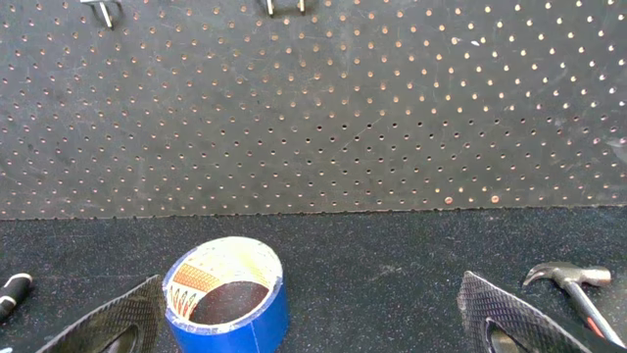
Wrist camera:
For the TCP to reach the blue tape roll seen at x=253, y=333, what translation is needed in the TCP frame in cm? A rough figure will do.
left: 4, then down: 12, then forward: 7
Gripper needs to go left or right to reach the hammer seen at x=569, y=275?
right
Work out how far the hammer seen at x=569, y=275 is from the camera's viewpoint. (in cm) A rough figure will do. Number only.
26
